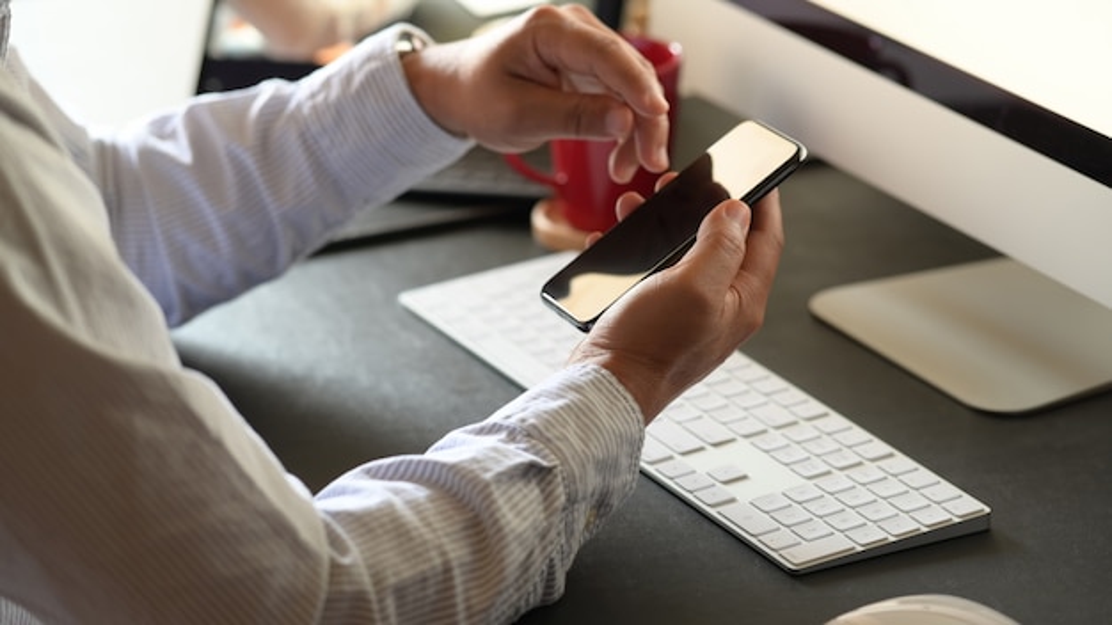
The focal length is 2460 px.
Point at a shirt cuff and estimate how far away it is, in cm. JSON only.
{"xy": [375, 119], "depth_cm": 136.4}
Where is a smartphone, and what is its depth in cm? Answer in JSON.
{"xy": [672, 221], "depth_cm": 122.7}
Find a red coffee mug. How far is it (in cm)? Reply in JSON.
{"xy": [594, 157], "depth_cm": 145.6}
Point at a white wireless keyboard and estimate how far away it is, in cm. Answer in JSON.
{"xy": [730, 435], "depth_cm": 122.7}
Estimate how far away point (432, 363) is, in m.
1.318
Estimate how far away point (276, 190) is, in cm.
137.5
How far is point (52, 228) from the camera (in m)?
0.994
